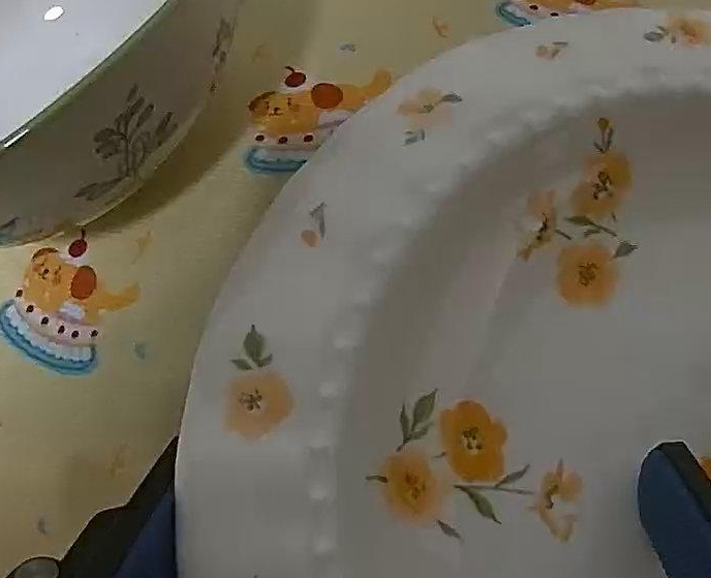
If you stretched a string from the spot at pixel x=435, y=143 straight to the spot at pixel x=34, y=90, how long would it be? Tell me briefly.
Straight line: 11.4 cm.

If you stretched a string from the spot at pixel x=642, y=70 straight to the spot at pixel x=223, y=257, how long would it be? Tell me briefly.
Straight line: 10.4 cm.

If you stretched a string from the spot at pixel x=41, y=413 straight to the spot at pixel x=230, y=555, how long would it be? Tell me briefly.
Straight line: 7.5 cm.

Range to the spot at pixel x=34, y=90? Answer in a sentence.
Its depth is about 15.4 cm.

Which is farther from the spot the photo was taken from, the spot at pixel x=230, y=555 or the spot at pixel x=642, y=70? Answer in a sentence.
My answer is the spot at pixel x=642, y=70.

